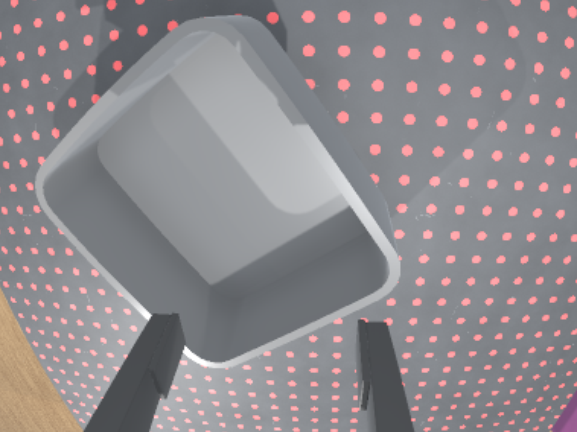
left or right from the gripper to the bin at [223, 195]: left
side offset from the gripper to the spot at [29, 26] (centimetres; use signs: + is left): 23.5
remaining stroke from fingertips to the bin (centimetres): 20.8
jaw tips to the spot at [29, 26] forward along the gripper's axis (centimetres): 21.1
